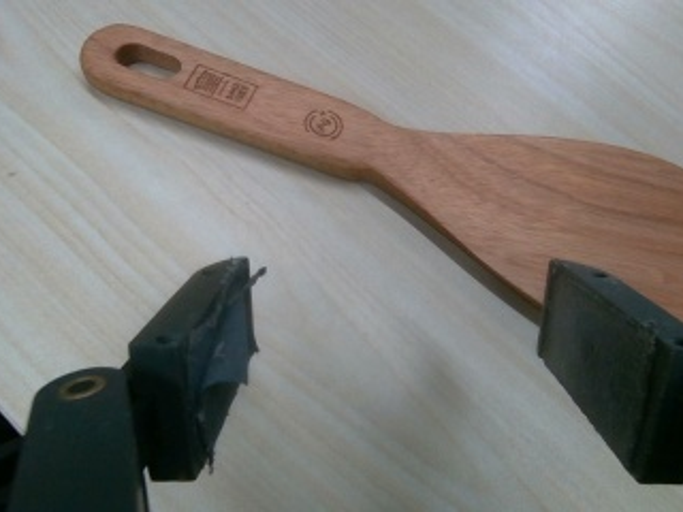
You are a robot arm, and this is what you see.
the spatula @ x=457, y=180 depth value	0.143 m.
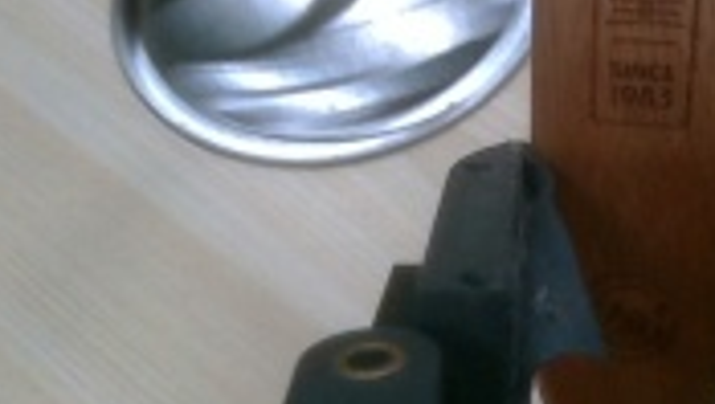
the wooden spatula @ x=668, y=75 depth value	0.086 m.
